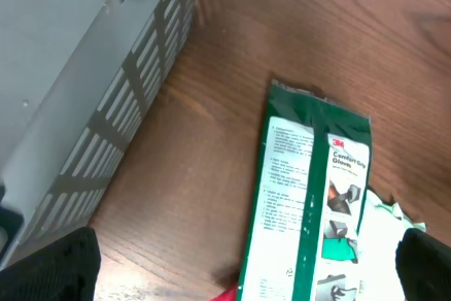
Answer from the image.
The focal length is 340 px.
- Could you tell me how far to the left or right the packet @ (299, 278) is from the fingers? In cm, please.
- 5.3 cm to the right, more or less.
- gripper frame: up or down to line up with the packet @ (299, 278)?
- The gripper should go down.
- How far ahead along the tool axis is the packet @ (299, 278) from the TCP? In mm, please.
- 158 mm forward.
